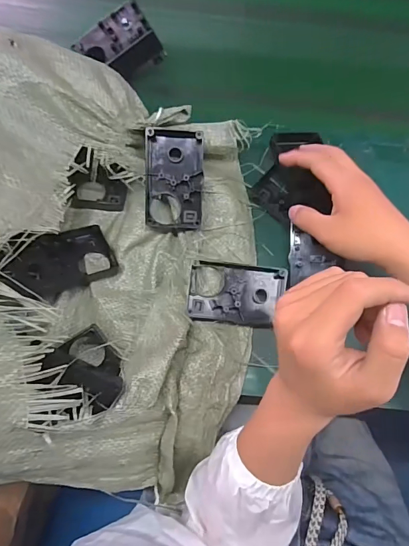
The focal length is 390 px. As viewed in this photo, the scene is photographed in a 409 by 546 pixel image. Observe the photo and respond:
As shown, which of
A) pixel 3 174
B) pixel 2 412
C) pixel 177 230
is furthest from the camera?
pixel 177 230

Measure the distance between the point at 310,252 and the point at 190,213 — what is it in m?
0.14

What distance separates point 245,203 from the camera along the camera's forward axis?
0.46 meters

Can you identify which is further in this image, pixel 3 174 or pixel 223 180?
pixel 223 180

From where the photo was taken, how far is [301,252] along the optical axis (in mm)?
412

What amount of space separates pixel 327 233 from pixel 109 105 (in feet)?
0.88

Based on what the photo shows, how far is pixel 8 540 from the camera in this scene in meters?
0.72

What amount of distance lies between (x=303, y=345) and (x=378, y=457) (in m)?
0.38

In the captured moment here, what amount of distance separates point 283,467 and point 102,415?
167mm

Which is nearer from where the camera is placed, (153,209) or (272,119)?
(153,209)

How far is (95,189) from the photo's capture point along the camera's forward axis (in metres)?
0.49

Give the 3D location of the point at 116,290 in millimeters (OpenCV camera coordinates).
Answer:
(-96, 20, 439)

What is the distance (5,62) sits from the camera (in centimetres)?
40.2

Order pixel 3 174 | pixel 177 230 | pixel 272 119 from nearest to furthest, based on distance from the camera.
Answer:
pixel 3 174 → pixel 177 230 → pixel 272 119

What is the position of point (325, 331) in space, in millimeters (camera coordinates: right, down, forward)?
(70, 34, 216)

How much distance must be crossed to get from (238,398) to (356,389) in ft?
0.61

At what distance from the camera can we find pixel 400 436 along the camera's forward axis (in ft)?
3.28

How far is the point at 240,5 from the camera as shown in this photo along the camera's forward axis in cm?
70.3

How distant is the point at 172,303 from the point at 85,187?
189 mm

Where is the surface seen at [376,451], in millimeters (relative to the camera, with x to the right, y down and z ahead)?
(235, 243, 498)

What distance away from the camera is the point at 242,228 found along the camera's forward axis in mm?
443

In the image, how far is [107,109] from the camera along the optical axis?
0.43 meters

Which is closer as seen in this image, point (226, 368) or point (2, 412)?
point (2, 412)
